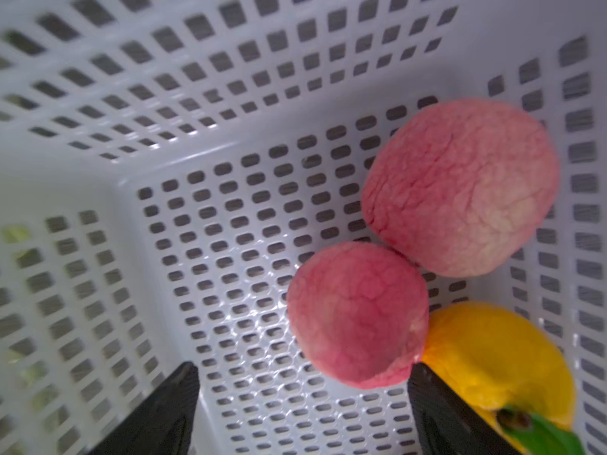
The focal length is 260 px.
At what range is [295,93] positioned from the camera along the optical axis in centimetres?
11.4

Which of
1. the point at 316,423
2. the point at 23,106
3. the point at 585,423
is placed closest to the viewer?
the point at 23,106

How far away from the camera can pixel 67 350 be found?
120 millimetres

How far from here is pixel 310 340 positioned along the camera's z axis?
0.102m

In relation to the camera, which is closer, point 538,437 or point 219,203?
point 538,437

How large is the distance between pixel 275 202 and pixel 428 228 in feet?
0.262

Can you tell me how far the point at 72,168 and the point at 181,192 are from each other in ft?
0.152

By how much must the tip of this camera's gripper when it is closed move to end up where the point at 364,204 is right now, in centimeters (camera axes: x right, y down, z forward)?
(2.3, -6.1, 1.4)

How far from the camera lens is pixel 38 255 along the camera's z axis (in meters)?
0.116

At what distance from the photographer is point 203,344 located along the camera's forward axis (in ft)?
0.530

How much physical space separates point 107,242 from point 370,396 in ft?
0.583

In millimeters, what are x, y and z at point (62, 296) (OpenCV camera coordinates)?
(-112, 30, 122)

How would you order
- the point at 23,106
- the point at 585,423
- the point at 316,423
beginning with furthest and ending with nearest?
the point at 316,423
the point at 585,423
the point at 23,106

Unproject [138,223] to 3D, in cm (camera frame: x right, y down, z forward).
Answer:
(-9.5, -0.2, 15.1)

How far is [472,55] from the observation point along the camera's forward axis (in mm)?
109

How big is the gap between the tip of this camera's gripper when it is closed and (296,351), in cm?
6.7

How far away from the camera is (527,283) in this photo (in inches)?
4.82

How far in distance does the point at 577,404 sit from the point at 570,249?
69 mm

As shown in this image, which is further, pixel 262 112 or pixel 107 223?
pixel 107 223

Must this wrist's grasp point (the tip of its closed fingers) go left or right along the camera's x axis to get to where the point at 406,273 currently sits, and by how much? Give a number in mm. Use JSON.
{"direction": "right", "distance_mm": 38}

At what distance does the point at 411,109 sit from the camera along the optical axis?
0.416ft

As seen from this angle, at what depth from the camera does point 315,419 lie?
0.544ft

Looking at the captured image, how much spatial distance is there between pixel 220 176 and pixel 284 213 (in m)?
0.039

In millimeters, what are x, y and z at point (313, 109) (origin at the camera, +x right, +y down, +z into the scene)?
(5, -54, 124)

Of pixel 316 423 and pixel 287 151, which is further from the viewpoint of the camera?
pixel 316 423

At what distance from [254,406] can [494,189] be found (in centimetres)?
17.6

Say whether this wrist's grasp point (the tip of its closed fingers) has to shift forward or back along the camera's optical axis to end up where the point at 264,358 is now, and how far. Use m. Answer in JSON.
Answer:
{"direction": "forward", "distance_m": 0.066}
